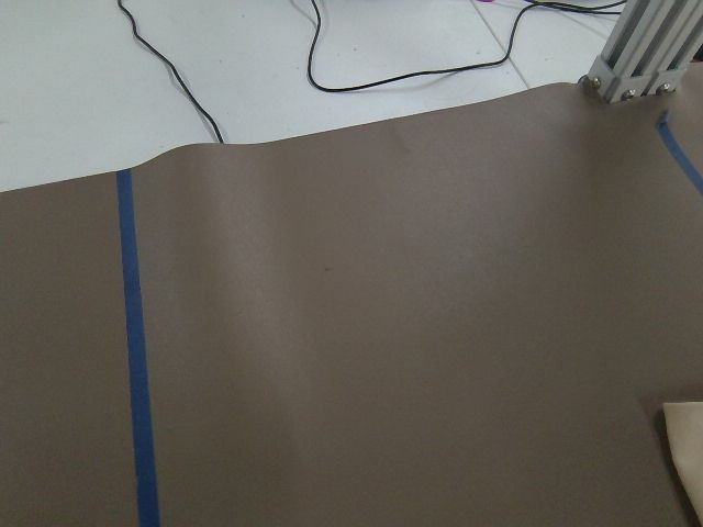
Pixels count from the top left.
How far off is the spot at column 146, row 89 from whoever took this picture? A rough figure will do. 56 centimetres
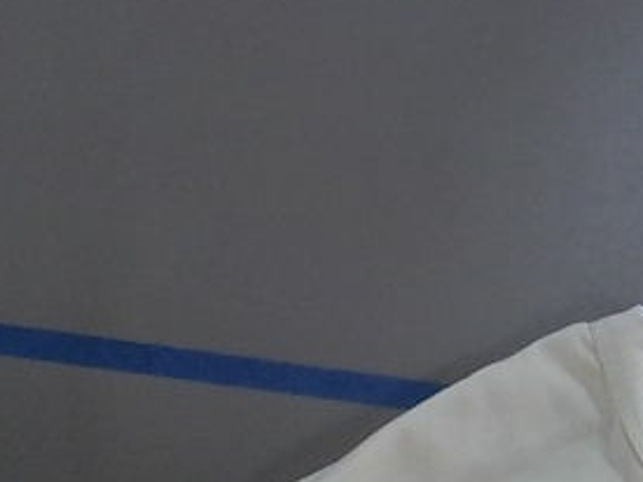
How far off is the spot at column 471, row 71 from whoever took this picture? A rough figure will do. 40 centimetres
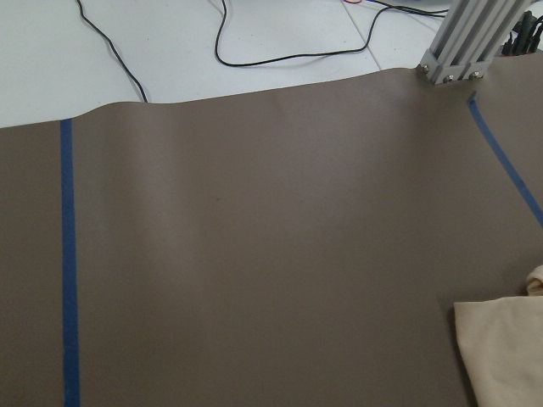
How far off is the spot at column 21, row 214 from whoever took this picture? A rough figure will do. 30 centimetres
